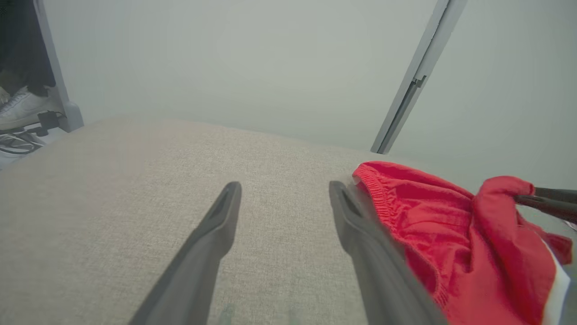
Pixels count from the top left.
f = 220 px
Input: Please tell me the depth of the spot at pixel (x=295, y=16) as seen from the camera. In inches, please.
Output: 21.1 inches.
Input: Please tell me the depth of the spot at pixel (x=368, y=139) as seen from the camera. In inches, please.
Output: 28.5 inches.
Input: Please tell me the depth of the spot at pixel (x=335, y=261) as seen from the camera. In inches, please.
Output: 8.0 inches.
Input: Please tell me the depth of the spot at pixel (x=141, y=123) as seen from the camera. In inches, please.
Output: 14.4 inches.
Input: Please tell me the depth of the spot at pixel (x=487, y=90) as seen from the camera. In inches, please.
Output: 25.2 inches.
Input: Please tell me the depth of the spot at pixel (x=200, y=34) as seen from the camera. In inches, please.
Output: 21.6 inches.
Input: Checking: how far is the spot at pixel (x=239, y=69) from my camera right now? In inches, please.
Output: 23.5 inches.
